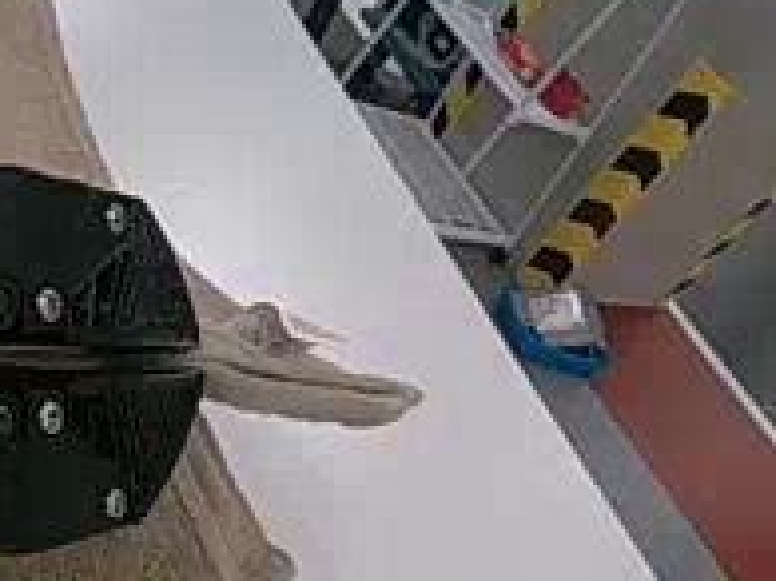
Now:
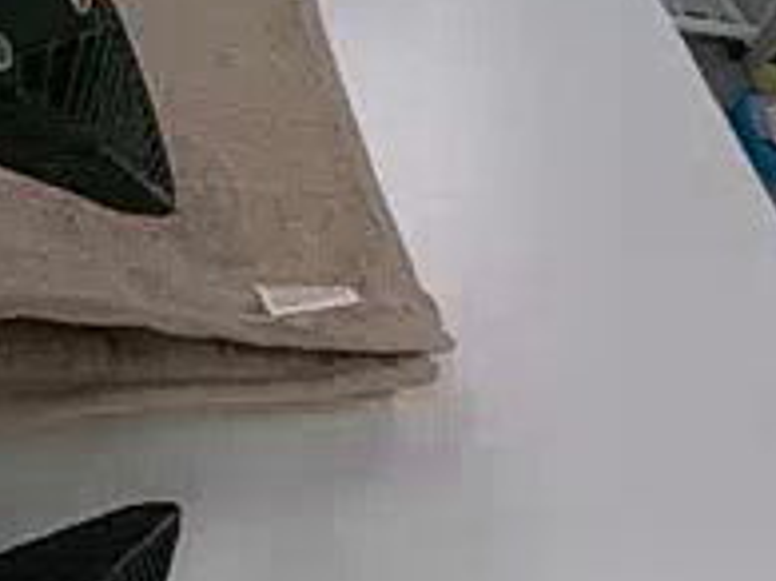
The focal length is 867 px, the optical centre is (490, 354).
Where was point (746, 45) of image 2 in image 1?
[505, 251]
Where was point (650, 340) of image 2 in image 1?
[372, 374]
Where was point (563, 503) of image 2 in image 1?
[296, 470]
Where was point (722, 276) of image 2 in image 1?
[432, 339]
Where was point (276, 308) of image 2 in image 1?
moved
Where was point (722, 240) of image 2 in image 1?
[433, 317]
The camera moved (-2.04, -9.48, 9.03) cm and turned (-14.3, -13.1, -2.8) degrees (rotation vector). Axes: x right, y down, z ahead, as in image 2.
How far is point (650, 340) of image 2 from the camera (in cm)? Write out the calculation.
Match in image 1: (372, 374)
Lens distortion: small
Without the rotation = (372, 374) rotated by (14.3, 13.1, 2.8) degrees = (576, 153)
Shift in y = 153 - 340 = -187 px
Pixels from centre = 153 - 354 = -201 px
Depth = (focal length · move down - pixels from centre · move ahead) / shift = (867 · (-9.48) - (-201) · 9.03) / (-187) = (-8219.16 - (-1815.03)) / (-187) = -6404.13 / (-187) = 34.2 cm
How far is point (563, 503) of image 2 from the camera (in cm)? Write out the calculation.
Match in image 1: (296, 470)
Lens distortion: small
Without the rotation = (296, 470) rotated by (14.3, 13.1, 2.8) degrees = (498, 247)
Shift in y = 247 - 503 = -256 px
Pixels from centre = 247 - 354 = -107 px
Depth = (focal length · move down - pixels from centre · move ahead) / shift = (867 · (-9.48) - (-107) · 9.03) / (-256) = (-8219.16 - (-966.21)) / (-256) = -7252.95 / (-256) = 28.3 cm
